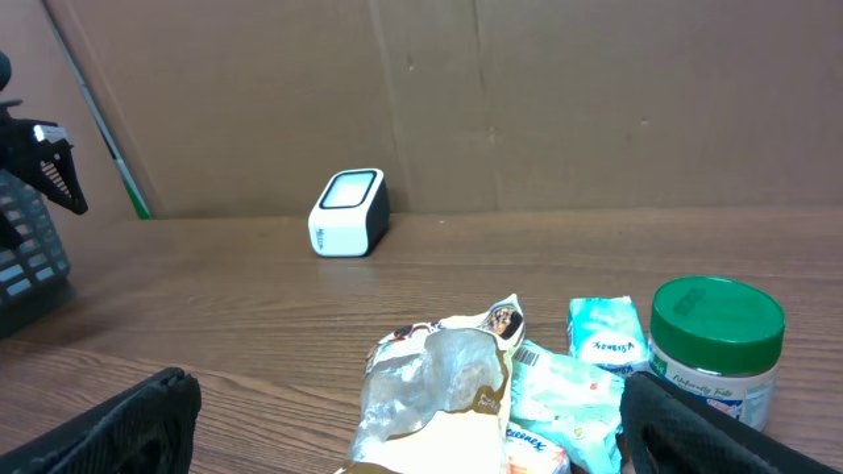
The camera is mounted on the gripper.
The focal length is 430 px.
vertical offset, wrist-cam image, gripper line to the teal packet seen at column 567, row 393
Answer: 5.8 inches down.
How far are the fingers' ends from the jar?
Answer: Around 8.9 inches.
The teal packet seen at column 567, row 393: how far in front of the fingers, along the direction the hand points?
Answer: Around 5.8 inches.
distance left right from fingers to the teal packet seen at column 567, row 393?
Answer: 4.0 inches to the right.
